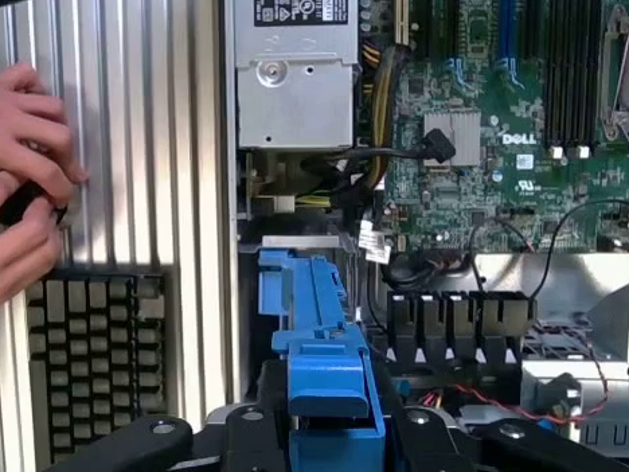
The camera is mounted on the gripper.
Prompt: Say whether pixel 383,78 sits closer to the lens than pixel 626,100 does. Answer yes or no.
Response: Yes

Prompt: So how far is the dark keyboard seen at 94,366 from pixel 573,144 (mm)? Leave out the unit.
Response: 436

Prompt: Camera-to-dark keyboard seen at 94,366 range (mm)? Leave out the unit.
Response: 449

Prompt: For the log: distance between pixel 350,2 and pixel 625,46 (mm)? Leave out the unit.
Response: 236

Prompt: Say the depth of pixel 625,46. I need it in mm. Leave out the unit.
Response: 392

